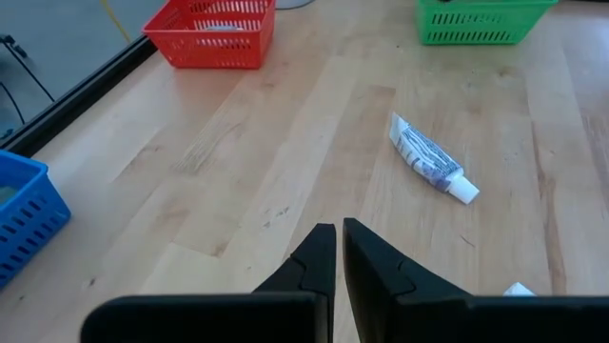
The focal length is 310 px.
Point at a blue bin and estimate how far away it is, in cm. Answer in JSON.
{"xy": [34, 212], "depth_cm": 24.0}
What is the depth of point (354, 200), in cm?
26.5
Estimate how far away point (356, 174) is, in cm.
28.2
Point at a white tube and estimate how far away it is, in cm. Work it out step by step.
Position in the image: (430, 161)
Edge pixels: (390, 128), (474, 197)
Size in the image = sqrt((474 - 390)**2 + (197 - 128)**2) = 109 px
True size ~ 9.5 cm
Depth = focal length * true size / size in the image = 310 * 9.5 / 109 = 27.0 cm
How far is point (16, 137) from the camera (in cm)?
32.6
